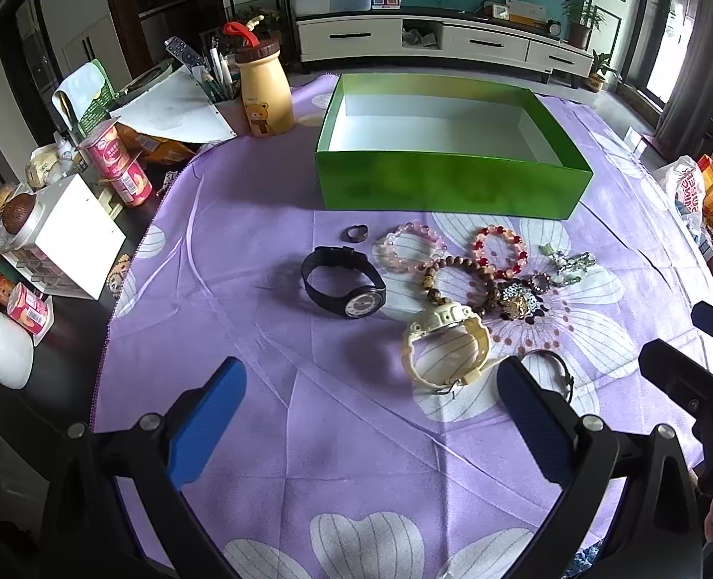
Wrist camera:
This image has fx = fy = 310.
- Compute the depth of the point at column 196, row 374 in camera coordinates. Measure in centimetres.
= 22.5
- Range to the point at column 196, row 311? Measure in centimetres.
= 25.5
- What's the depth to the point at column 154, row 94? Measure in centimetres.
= 33.3
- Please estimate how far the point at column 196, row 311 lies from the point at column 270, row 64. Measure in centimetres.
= 32.0
